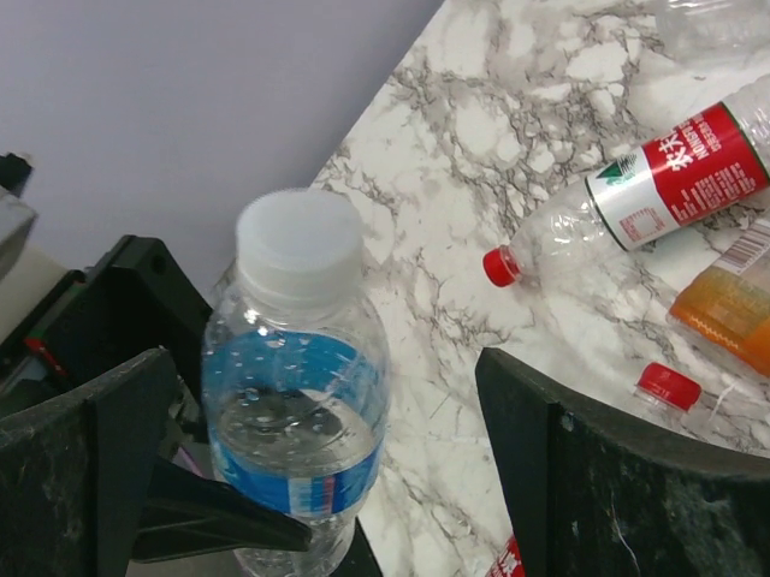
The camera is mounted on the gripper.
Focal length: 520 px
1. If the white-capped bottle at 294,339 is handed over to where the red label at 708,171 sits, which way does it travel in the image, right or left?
right
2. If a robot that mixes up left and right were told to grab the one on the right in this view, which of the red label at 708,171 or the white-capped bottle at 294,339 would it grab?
the white-capped bottle
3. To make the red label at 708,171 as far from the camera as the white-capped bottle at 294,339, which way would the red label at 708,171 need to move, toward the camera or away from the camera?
toward the camera
